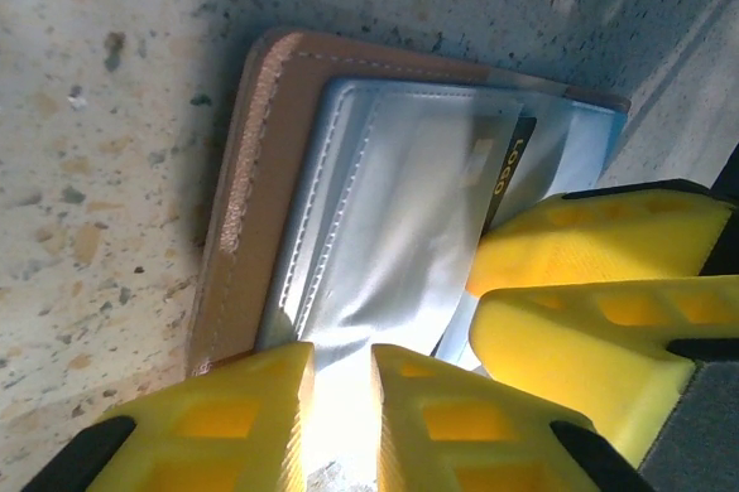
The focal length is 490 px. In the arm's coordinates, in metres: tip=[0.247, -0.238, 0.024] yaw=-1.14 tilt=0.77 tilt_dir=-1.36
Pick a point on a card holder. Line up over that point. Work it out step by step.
Card holder: pixel (239, 202)
Spot straight below the gripper: (325, 354)
Gap right in the image: about -0.013 m
Gap up in the image: about 0.042 m
Image right, in the arm's axes = (cos(yaw), sin(yaw)) = (cos(-1.14), sin(-1.14)) = (0.418, -0.909)
Image up, in the arm's axes = (-sin(yaw), cos(yaw)) = (0.909, 0.418)
Move = gap right * image right + gap up * image up = -0.013 * (0.418, -0.909) + 0.042 * (0.909, 0.418) = (0.033, 0.029) m
Goal = tip + move = (0.247, -0.238) + (0.033, 0.029) = (0.280, -0.209) m
Length of the move = sqrt(0.033^2 + 0.029^2) = 0.044 m
Lined up to begin with (within 0.02 m)? 0.044 >= 0.02, so no
